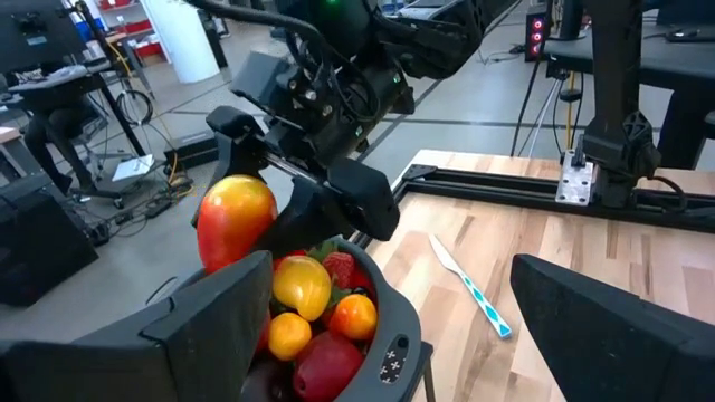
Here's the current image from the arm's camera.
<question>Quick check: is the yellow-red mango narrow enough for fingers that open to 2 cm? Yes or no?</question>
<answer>No</answer>
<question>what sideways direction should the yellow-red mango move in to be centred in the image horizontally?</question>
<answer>right</answer>
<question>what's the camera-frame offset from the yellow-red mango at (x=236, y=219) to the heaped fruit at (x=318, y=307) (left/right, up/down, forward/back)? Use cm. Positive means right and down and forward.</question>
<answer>[5.4, 6.3, 1.4]</answer>
